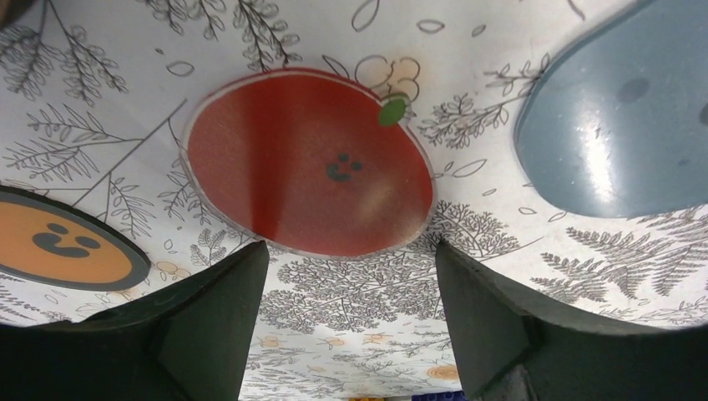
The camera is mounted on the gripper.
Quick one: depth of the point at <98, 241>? The camera is 15.5 centimeters from the point at <98, 241>.
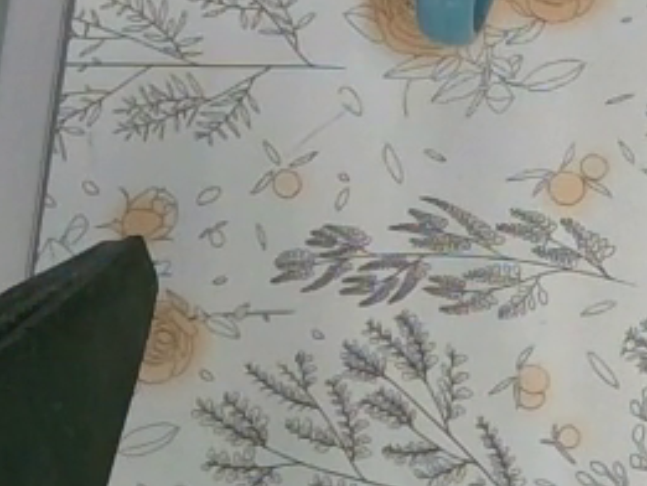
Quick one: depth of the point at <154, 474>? The camera is 35.3 centimeters from the point at <154, 474>.
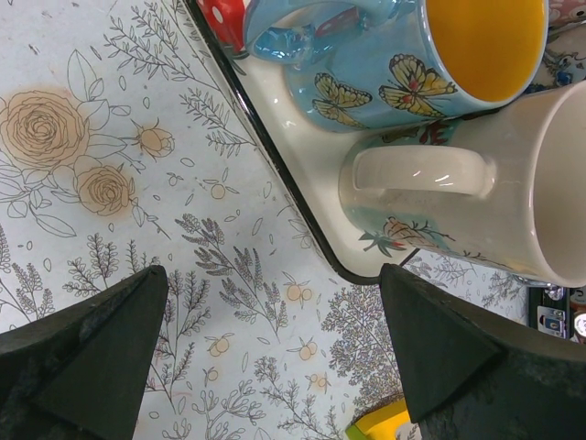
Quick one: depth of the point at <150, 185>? The camera is 22.3 centimeters from the point at <150, 185>.
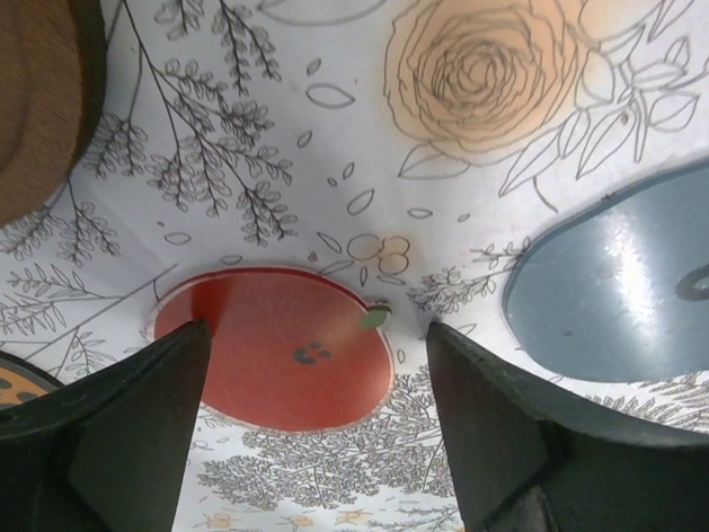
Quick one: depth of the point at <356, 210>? The camera is 12.1 centimeters from the point at <356, 210>.
